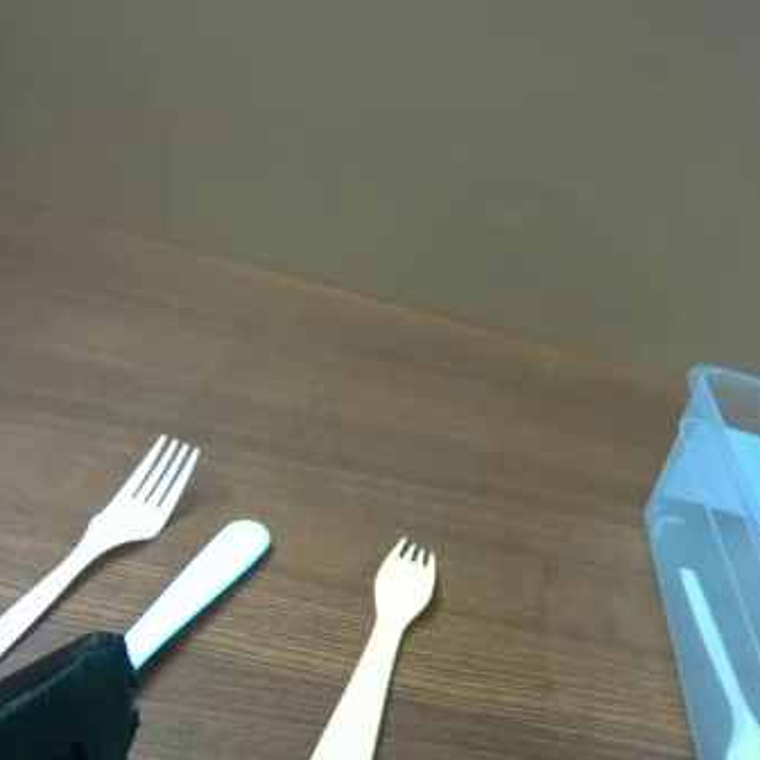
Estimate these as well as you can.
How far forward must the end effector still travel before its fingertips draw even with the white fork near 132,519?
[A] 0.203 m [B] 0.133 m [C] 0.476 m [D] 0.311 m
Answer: A
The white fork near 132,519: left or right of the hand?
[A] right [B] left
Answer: B
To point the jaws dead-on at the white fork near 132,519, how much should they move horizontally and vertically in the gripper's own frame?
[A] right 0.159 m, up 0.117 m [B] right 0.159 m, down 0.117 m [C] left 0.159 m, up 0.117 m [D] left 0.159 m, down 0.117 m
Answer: D
